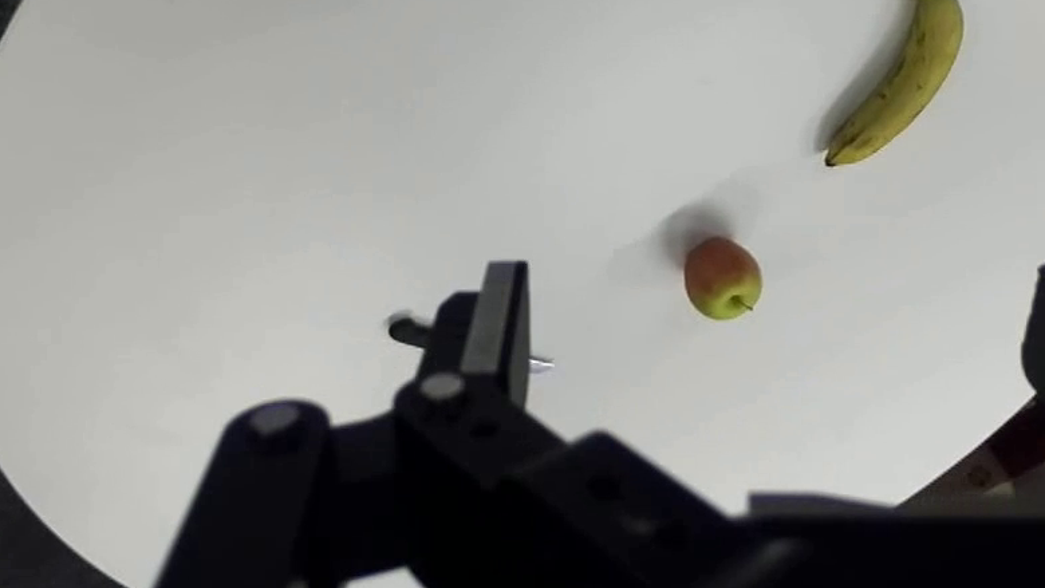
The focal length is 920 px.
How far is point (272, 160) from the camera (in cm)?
65.7
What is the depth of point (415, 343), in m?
0.79
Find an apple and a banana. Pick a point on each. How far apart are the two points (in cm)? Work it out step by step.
Apple: at (724, 275), depth ≈ 79.2 cm
Banana: at (884, 114), depth ≈ 76.7 cm
Difference in the image plane ≈ 19.0 cm
Depth difference = 79.2 - 76.7 = 2.5 cm
Distance = sqrt(difference in the image plane^2 + depth difference^2) = sqrt(19.0^2 + 2.5^2) = 19.2 cm
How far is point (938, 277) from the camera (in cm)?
96.4
